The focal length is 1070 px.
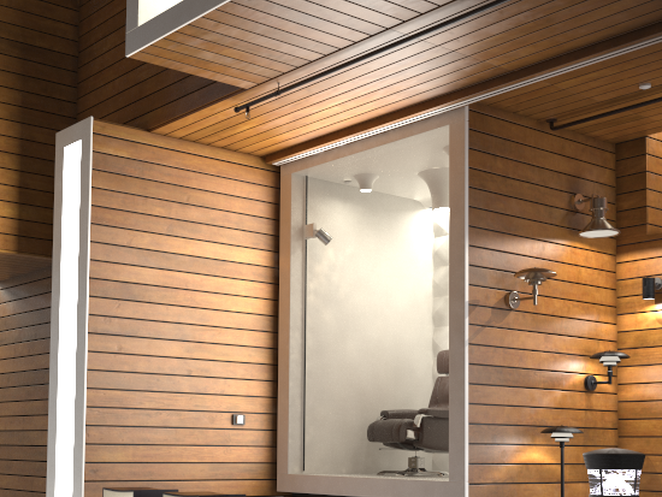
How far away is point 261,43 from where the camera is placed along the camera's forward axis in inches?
255

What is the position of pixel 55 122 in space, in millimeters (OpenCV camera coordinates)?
(-2311, -1059, 9007)

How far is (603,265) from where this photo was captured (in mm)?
8331

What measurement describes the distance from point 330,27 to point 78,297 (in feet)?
9.34

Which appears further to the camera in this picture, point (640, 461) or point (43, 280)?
point (43, 280)

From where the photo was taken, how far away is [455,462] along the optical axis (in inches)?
280

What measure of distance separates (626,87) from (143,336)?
3.78 meters

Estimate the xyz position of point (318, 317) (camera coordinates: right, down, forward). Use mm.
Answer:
(-105, 568, 8833)

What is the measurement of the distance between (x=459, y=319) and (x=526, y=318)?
0.65 metres

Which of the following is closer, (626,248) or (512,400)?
(512,400)

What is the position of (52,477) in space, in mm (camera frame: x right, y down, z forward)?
(-2084, 1702, 7741)

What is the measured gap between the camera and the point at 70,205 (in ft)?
26.2

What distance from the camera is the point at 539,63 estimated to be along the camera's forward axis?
6.84m

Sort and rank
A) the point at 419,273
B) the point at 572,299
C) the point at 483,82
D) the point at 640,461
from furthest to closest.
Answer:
the point at 419,273, the point at 572,299, the point at 483,82, the point at 640,461

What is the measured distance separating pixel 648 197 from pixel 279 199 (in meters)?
2.89

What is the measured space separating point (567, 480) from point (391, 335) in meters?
2.23

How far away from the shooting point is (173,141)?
8340 millimetres

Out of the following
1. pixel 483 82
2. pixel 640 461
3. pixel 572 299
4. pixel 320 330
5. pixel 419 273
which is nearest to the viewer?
pixel 640 461

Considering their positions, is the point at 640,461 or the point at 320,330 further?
the point at 320,330

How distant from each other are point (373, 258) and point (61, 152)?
2814 millimetres

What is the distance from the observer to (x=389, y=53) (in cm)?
667

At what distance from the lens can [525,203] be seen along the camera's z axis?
7795 millimetres

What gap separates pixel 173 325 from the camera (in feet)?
26.6
